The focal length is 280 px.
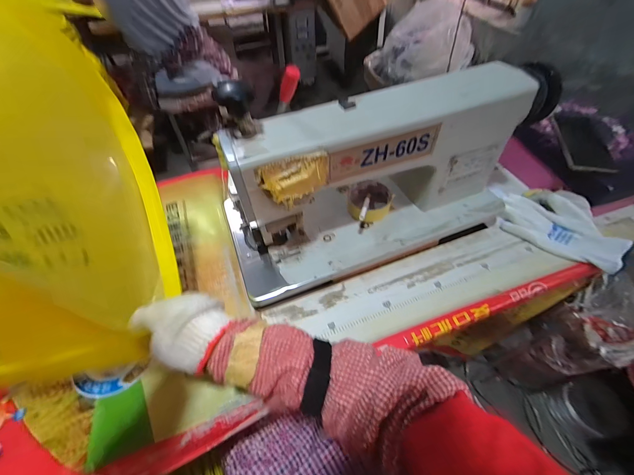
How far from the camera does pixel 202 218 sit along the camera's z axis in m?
0.568

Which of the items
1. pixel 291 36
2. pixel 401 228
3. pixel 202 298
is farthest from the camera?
pixel 291 36

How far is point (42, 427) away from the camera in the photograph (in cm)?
36.4

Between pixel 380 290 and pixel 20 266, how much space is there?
505 mm

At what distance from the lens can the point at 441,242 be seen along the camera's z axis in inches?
21.83

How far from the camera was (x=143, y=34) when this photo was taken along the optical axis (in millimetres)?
1157

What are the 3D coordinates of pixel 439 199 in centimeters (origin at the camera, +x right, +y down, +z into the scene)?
(22.3, -7.0, 51.5)

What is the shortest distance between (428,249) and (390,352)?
319 millimetres

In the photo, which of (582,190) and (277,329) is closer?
(277,329)

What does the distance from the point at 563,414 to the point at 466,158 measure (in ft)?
3.543

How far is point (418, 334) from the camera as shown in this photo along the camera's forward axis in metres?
0.445

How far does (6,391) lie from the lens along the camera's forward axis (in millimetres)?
393

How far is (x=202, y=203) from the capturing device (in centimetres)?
59.1

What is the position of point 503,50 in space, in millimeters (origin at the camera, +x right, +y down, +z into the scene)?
(723, -728, 1101)

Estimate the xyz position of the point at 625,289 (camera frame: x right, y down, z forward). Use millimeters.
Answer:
(684, 115, 628)

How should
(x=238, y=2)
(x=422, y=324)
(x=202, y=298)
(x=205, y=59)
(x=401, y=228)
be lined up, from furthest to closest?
(x=238, y=2), (x=205, y=59), (x=401, y=228), (x=422, y=324), (x=202, y=298)

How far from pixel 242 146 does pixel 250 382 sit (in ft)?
0.866

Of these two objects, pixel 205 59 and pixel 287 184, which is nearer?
pixel 287 184

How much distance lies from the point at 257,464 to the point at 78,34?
2.030m

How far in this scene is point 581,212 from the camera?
1.756 feet

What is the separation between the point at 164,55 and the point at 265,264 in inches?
49.26

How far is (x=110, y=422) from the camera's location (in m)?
0.364

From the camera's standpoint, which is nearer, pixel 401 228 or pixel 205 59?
pixel 401 228
